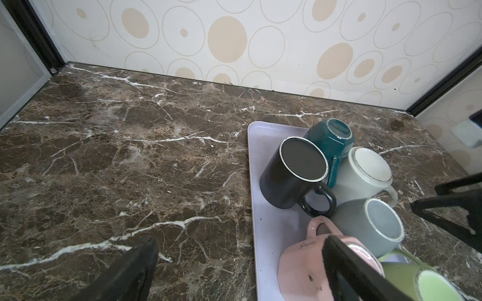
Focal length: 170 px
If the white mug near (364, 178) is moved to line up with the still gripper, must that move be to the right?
no
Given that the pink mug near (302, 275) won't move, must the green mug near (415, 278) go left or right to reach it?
left
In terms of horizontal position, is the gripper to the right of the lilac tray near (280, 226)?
no
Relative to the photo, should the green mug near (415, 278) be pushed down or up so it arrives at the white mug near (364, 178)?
up
